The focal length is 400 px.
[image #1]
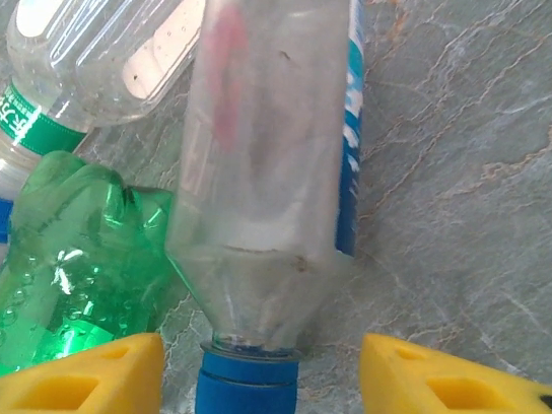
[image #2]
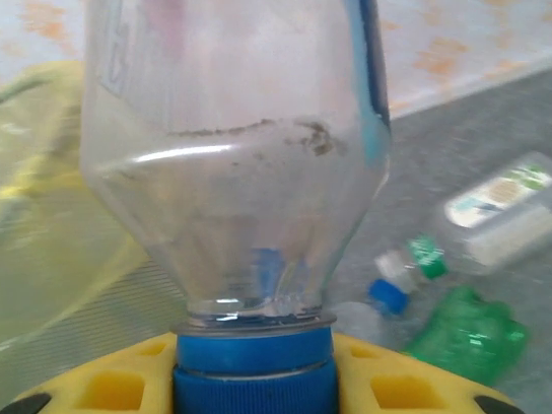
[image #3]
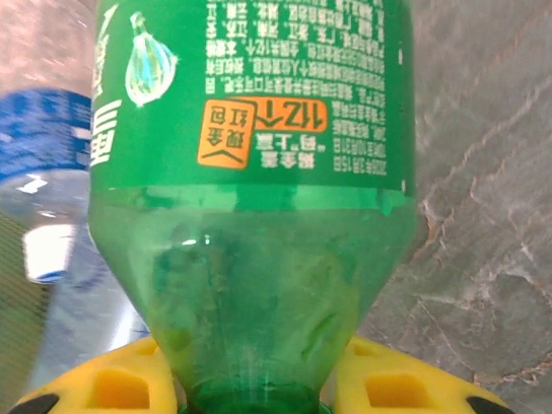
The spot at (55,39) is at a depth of 8.0 in.
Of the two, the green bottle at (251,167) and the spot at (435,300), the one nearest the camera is the green bottle at (251,167).
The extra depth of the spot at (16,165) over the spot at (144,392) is 4.1 in.
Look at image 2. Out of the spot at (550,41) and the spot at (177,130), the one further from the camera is the spot at (550,41).
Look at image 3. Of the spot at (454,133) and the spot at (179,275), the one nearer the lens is the spot at (179,275).
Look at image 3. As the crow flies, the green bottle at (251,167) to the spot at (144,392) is 1.8 in.
